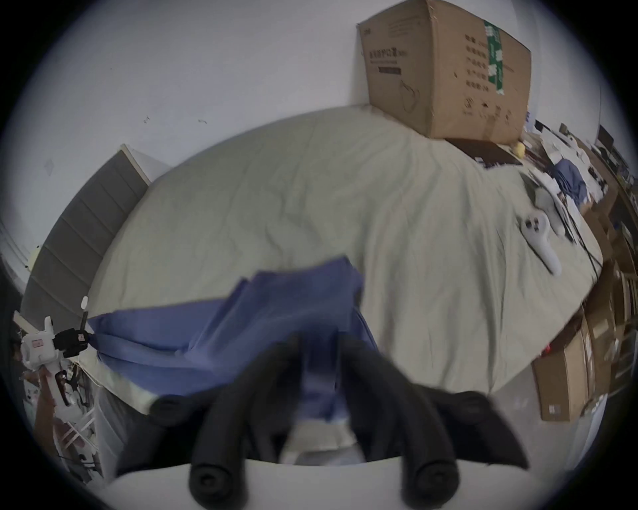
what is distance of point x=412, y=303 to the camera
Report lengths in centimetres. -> 21
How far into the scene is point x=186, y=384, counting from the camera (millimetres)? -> 181
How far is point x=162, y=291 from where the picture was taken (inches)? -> 12
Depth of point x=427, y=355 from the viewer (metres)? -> 0.17
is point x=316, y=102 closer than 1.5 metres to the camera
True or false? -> true
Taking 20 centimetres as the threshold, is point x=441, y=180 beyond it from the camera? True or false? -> true
